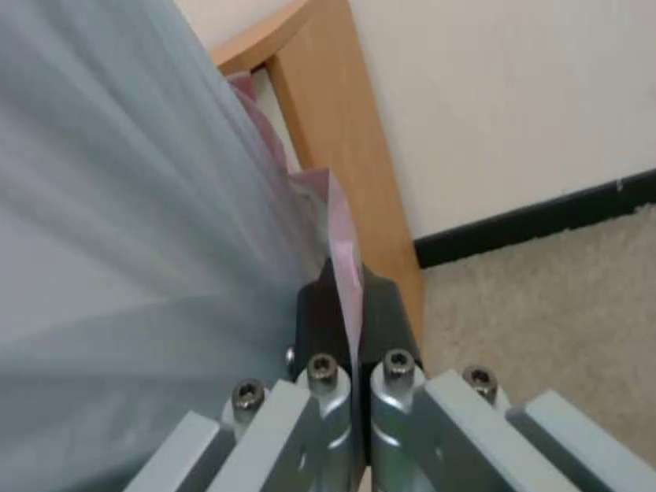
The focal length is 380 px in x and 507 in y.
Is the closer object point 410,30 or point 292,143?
point 292,143

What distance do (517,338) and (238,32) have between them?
60.4cm

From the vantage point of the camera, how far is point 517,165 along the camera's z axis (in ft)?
2.334

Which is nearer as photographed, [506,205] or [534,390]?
[534,390]

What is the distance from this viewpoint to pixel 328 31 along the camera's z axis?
46.9 cm

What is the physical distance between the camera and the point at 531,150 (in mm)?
696

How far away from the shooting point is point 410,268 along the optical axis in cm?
68.8

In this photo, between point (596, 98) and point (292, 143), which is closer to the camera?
point (292, 143)

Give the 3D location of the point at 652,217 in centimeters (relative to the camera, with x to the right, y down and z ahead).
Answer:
(55.6, -3.7, 66.6)

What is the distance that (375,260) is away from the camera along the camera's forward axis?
1.630 feet

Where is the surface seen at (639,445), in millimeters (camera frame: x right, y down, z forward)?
(363, 175, 458)

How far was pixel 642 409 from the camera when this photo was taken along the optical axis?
1.578 feet

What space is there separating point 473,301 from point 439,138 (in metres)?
0.231

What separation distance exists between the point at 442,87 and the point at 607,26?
248mm

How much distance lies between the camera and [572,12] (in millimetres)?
590

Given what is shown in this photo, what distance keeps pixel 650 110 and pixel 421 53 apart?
15.10 inches

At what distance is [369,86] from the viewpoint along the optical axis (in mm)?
633

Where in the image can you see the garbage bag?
(79,186)
